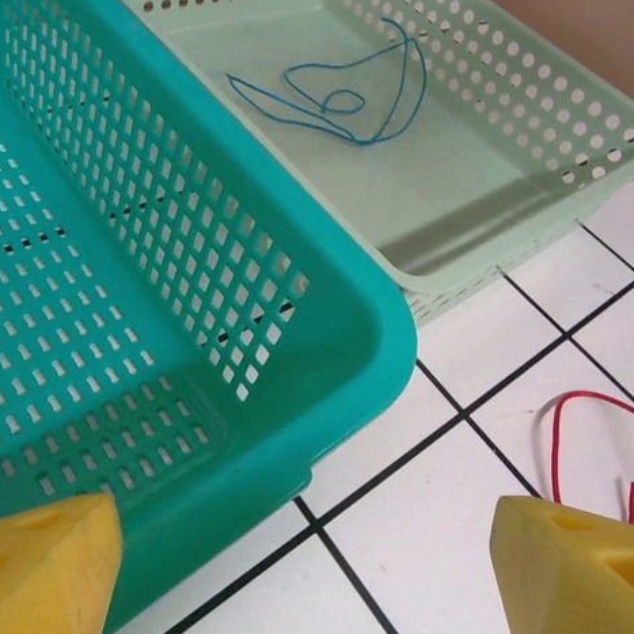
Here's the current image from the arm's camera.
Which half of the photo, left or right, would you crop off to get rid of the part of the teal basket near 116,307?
Left
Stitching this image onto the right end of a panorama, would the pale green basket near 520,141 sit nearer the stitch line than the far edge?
No
